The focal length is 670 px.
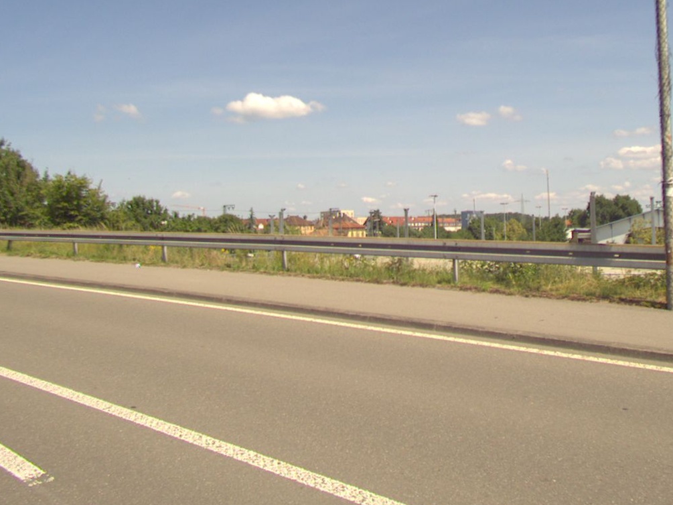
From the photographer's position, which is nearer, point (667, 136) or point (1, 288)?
point (667, 136)

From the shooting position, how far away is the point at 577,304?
8.65 metres

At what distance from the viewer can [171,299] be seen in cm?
1097

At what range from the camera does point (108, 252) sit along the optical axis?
60.3ft

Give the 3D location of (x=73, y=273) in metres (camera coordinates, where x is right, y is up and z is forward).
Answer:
(-5.76, -0.42, 15.57)

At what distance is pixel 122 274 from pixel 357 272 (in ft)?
17.8

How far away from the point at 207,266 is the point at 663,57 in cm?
1054

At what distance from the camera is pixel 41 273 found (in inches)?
619

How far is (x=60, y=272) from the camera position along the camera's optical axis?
15.8 meters

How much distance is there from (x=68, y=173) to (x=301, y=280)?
13517 millimetres

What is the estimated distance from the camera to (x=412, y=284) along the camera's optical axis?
35.6 ft

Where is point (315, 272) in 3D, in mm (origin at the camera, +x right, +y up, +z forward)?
(-387, -378, 13234)

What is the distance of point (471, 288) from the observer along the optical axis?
1051 cm

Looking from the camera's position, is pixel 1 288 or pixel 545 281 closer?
pixel 545 281

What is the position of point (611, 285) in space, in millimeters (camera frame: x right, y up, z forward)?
(3935, -473, 9273)

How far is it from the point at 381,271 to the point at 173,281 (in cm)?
401

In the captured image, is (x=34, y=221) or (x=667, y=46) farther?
(x=34, y=221)

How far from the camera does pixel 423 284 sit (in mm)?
10824

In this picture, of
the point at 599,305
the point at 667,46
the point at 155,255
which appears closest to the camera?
the point at 667,46

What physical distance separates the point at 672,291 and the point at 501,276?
131 inches

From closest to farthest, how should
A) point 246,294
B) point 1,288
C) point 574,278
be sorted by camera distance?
point 574,278 < point 246,294 < point 1,288

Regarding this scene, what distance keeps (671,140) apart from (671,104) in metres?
0.42

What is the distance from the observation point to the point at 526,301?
29.9 feet
